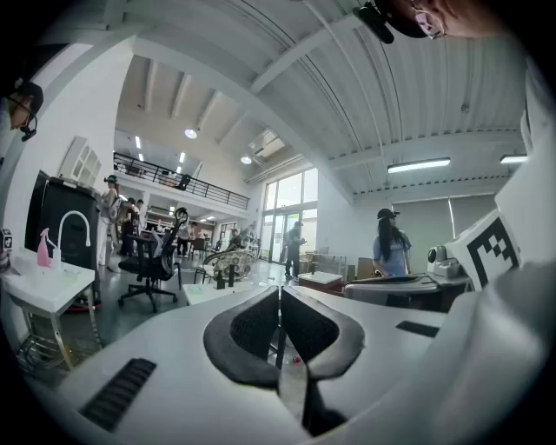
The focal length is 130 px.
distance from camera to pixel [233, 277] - 961 mm.
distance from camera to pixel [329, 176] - 2552 mm.
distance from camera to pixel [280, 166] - 5933 mm.
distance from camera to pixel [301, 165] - 5548 mm.
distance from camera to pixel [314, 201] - 5054 mm.
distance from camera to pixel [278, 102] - 1333 mm.
